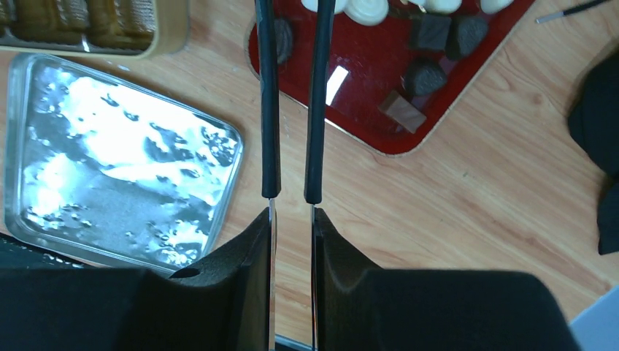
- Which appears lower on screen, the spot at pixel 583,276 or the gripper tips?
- The spot at pixel 583,276
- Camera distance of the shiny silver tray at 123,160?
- 28.0cm
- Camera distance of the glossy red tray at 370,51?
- 25.2cm
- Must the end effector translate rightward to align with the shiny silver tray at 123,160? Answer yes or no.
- No
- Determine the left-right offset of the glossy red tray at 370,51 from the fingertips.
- 5.7cm to the right
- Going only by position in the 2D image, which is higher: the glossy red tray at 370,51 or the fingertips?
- The glossy red tray at 370,51
